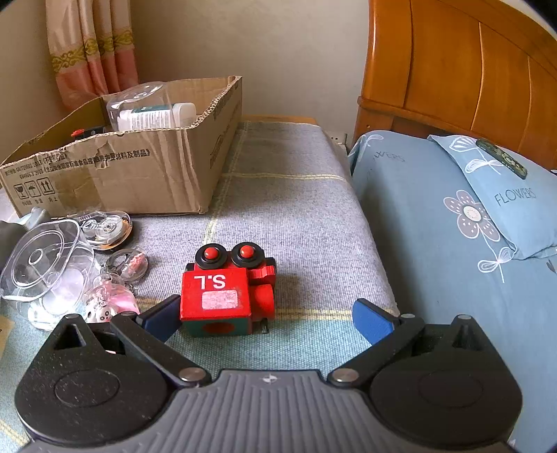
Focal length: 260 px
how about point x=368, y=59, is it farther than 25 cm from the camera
Yes.
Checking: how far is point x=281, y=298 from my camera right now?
Approximately 15.8 cm.
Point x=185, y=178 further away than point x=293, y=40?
No.
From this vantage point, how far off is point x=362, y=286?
Approximately 16.4 cm.
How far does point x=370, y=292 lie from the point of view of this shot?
Approximately 16.1 cm.
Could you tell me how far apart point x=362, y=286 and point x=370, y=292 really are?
Approximately 0.7 cm.
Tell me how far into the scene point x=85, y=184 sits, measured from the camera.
Approximately 17.6 cm.
